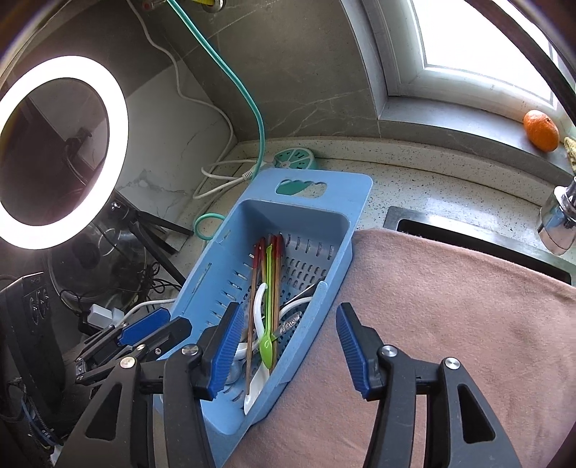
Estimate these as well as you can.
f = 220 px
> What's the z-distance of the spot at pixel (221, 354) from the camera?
Approximately 8.0 cm.
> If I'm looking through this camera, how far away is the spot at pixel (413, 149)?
Approximately 29.3 cm.
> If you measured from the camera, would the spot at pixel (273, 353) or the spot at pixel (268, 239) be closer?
The spot at pixel (273, 353).
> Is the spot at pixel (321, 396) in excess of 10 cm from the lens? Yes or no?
Yes.
